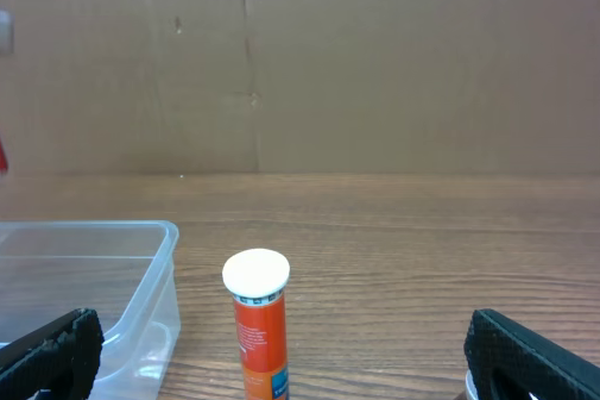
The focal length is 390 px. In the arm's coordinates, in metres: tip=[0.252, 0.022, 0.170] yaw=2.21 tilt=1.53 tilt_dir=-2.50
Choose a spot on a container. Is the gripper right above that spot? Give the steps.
Container: pixel (71, 262)
Spot straight below the gripper: below the picture
Gap right in the picture ≈ -0.190 m
Gap up in the picture ≈ 0.205 m
Picture right, in the arm's axes = (cos(yaw), sin(yaw)) = (cos(2.21), sin(2.21)) = (-0.597, 0.803)
Picture up, in the arm's axes = (-sin(yaw), cos(yaw)) = (-0.803, -0.597)
Move = gap right · picture right + gap up · picture up = -0.190 · (-0.597, 0.803) + 0.205 · (-0.803, -0.597) = (-0.051, -0.275) m
New position = tip + move = (0.252, 0.022) + (-0.051, -0.275) = (0.201, -0.253) m
Length of the move = √((-0.051)² + (-0.275)²) = 0.280 m
Lined up (within 0.02 m)? 0.280 ≥ 0.02, so no
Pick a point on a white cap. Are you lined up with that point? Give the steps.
White cap: pixel (256, 269)
Spot straight below the gripper: below the picture
Gap right in the picture ≈ -0.013 m
Gap up in the picture ≈ 0.090 m
Picture right, in the arm's axes = (cos(yaw), sin(yaw)) = (cos(2.21), sin(2.21)) = (-0.597, 0.803)
Picture up, in the arm's axes = (-sin(yaw), cos(yaw)) = (-0.803, -0.597)
Move = gap right · picture right + gap up · picture up = -0.013 · (-0.597, 0.803) + 0.090 · (-0.803, -0.597) = (-0.065, -0.064) m
New position = tip + move = (0.252, 0.022) + (-0.065, -0.064) = (0.187, -0.042) m
Length of the move = √((-0.065)² + (-0.064)²) = 0.091 m
Lined up (within 0.02 m)? 0.091 ≥ 0.02, so no
